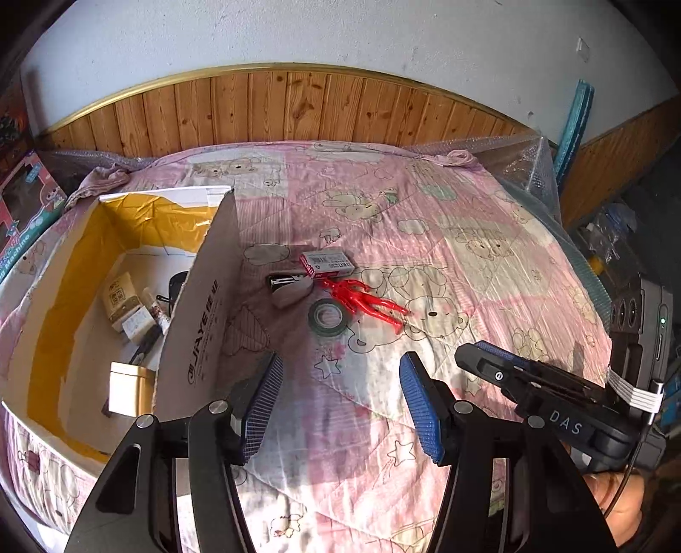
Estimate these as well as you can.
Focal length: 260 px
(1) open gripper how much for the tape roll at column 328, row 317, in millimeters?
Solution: 51 mm
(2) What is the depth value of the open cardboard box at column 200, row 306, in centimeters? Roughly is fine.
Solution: 20 cm
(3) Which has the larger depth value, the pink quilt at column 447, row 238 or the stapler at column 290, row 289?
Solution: The pink quilt
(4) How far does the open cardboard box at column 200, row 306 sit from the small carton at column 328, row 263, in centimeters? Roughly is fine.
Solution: 18 cm
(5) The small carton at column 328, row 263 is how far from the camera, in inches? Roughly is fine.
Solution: 13 in
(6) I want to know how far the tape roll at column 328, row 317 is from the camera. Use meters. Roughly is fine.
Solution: 0.32 m
